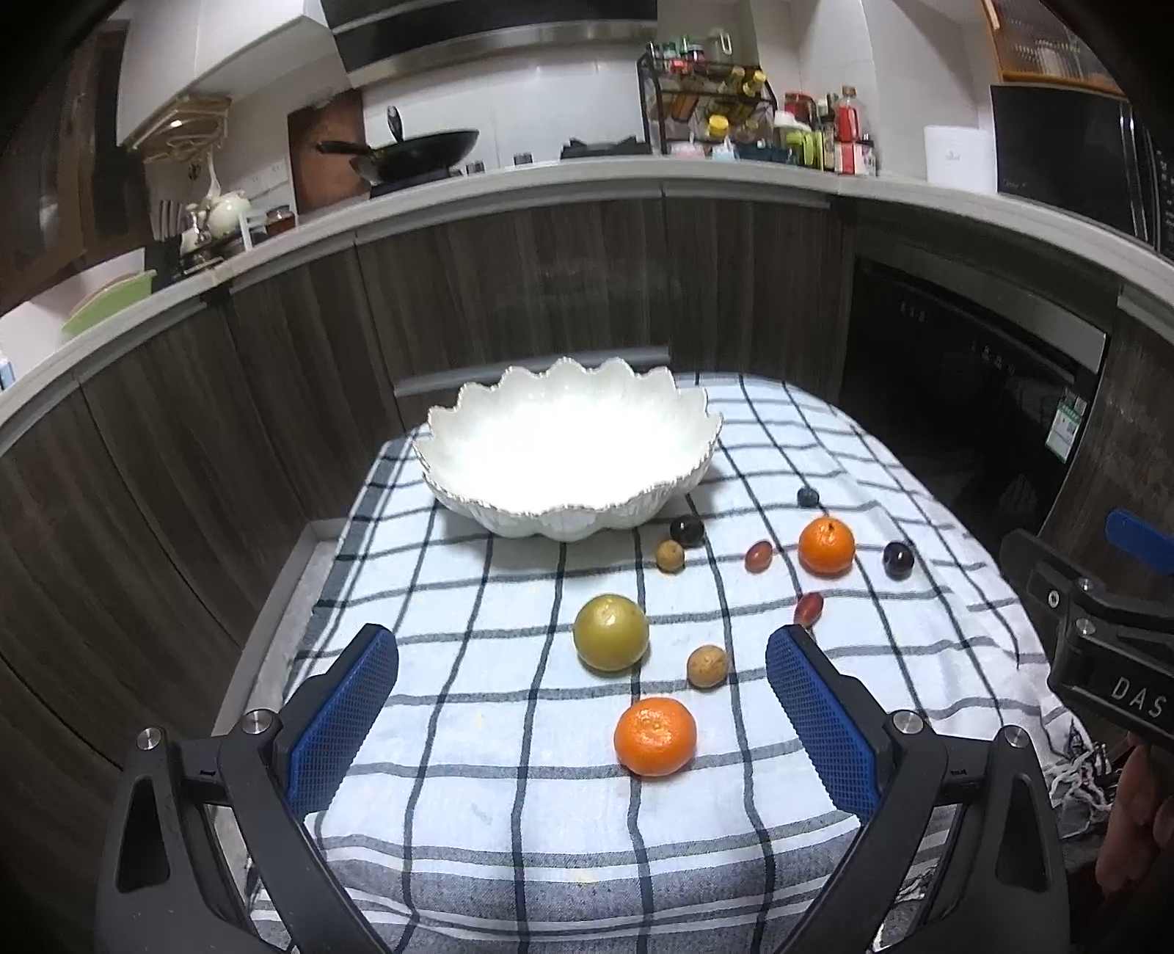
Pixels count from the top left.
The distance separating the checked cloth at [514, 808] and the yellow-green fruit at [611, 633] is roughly 11.8 centimetres.
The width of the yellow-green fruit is 4.6 centimetres.
